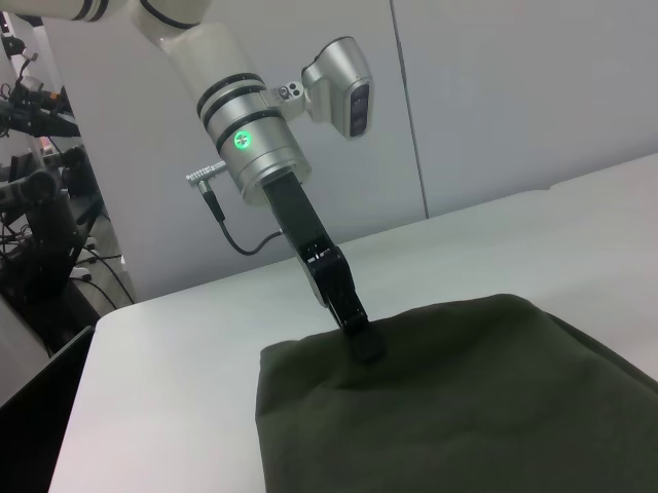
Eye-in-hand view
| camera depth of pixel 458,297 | 57.5 centimeters |
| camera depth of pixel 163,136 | 76.5 centimeters |
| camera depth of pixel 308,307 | 63.0 centimeters |
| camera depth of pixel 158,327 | 66.5 centimeters |
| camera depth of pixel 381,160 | 83.3 centimeters |
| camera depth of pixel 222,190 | 79.8 centimeters |
